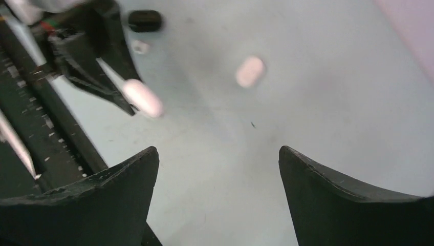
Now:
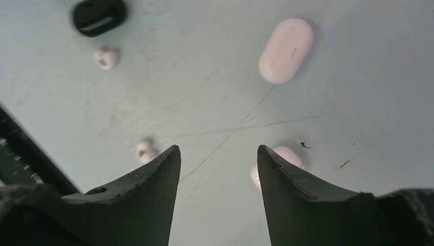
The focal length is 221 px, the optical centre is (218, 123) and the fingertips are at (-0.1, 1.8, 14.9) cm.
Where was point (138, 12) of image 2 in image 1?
[169, 28]
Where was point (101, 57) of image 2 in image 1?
[138, 45]
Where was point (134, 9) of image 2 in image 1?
[166, 26]
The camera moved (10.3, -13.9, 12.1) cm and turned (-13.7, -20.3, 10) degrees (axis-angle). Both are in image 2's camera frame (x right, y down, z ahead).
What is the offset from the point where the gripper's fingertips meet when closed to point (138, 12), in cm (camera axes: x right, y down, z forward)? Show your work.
Match in image 1: (169, 28)
Lens distortion: small
Without the rotation = (169, 28) rotated by (13.7, 20.3, -10) degrees = (224, -34)
Parallax in x = 224 - 138 = 86 px
Pixels from centre = 224 - 218 = 6 px
Depth = (focal length · move right - pixels from centre · move ahead) / parallax = (221 · 10.3 - 6 · 12.1) / 86 = (2276.3 - 72.6) / 86 = 2203.7 / 86 = 25.6 cm
Right of the camera ≈ -9.4 cm
Down from the camera ≈ -13.0 cm
From the fingertips = (right, down, depth) - fingertips = (-9.4, -13.0, 25.6) - (-0.1, 1.8, 14.9) = (-9.3, -14.8, 10.7) cm
Between the fingers? no
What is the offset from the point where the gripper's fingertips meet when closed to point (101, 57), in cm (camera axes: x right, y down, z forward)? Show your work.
Match in image 1: (138, 45)
Lens distortion: small
Without the rotation = (138, 45) rotated by (13.7, 20.3, -10) degrees = (198, -3)
Parallax in x = 198 - 101 = 97 px
Pixels from centre = 198 - 218 = -20 px
Depth = (focal length · move right - pixels from centre · move ahead) / parallax = (221 · 10.3 - (-20) · 12.1) / 97 = (2276.3 - (-242)) / 97 = 2518.3 / 97 = 26.0 cm
Right of the camera ≈ -14.0 cm
Down from the camera ≈ -7.8 cm
From the fingertips = (right, down, depth) - fingertips = (-14.0, -7.8, 26.0) - (-0.1, 1.8, 14.9) = (-13.9, -9.6, 11.1) cm
Between the fingers? no
